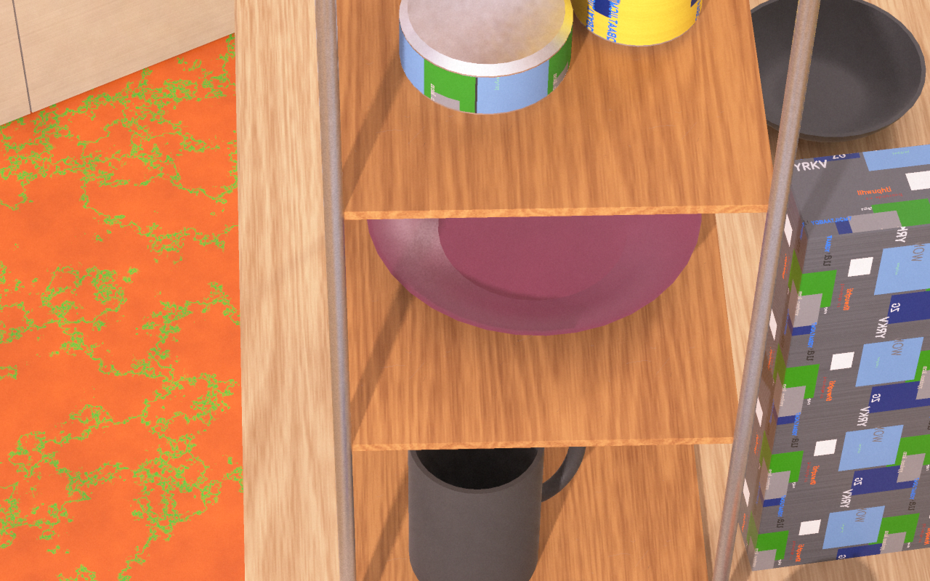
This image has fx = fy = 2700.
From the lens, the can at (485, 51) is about 1.3 m away.
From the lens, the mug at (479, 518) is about 1.5 m away.
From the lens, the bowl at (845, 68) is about 1.9 m away.
